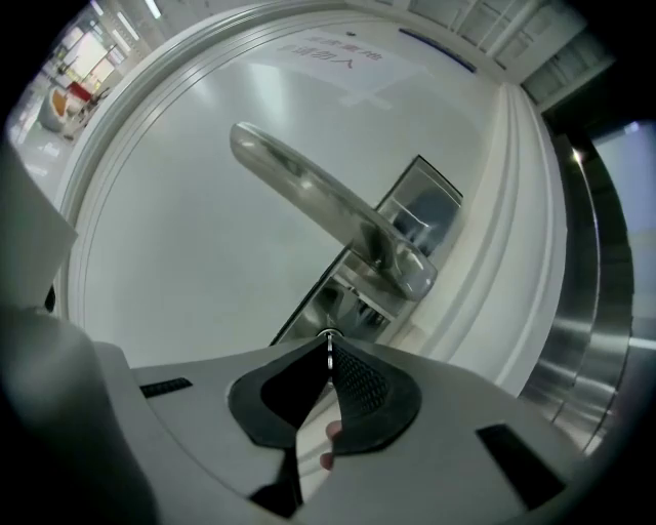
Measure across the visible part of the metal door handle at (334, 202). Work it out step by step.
True size ≈ 2.0 cm
Edges: (318, 224), (346, 189)
Size in pixels = √((346 − 318)² + (224 − 189)²) = 45 px
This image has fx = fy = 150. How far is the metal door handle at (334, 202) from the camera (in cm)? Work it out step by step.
Depth = focal length × true size / size in pixels = 150 × 2.0 / 45 = 6.7 cm
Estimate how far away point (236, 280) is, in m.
0.126
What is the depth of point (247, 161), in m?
0.065
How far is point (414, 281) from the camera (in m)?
0.066
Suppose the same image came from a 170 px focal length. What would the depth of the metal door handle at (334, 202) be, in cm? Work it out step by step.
Depth = focal length × true size / size in pixels = 170 × 2.0 / 45 = 7.6 cm
